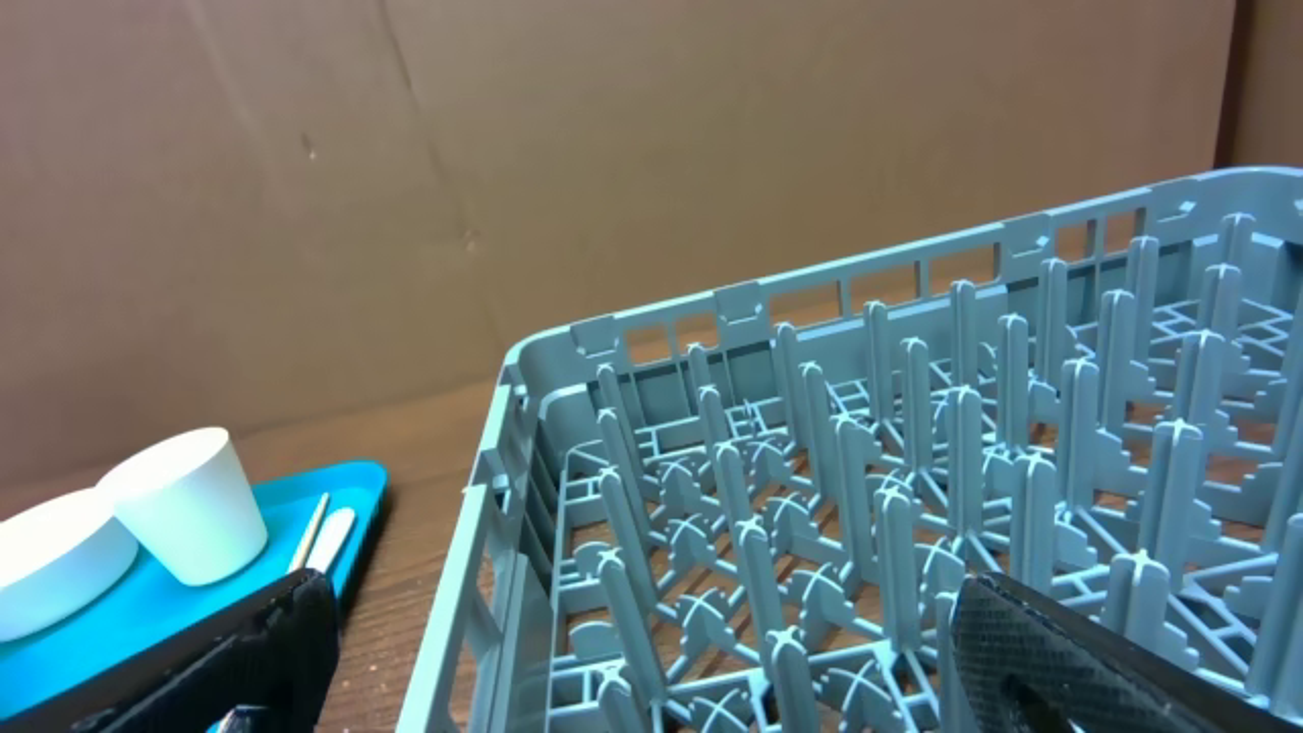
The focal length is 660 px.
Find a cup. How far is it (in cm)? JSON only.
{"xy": [178, 489], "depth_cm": 39.4}
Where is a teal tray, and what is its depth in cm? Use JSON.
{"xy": [151, 607], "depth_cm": 42.6}
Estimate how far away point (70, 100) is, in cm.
52.4
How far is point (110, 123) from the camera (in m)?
0.533
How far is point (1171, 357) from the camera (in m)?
0.407
